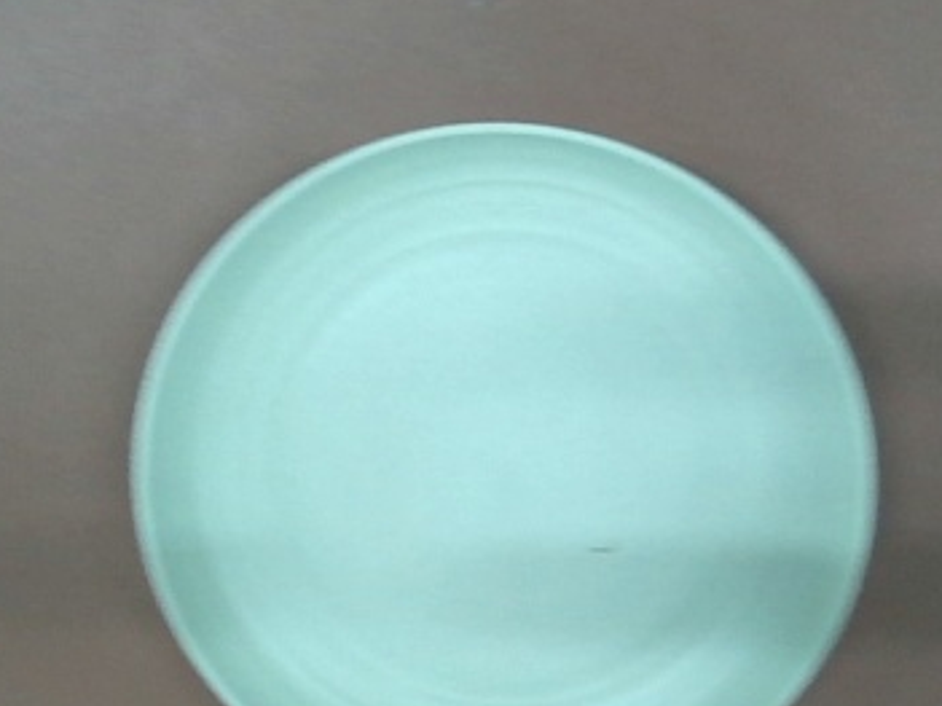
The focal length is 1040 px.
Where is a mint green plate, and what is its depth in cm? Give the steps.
Position in the image: (505, 481)
Edges: (132, 473), (873, 473)
Apparent size = 873 - 132 = 741 px
Actual size ~ 22.7 cm
Depth = focal length * actual size / apparent size = 1040 * 22.7 / 741 = 31.9 cm
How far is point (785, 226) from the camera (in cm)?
32.0
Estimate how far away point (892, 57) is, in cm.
30.7
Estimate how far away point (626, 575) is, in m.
0.345
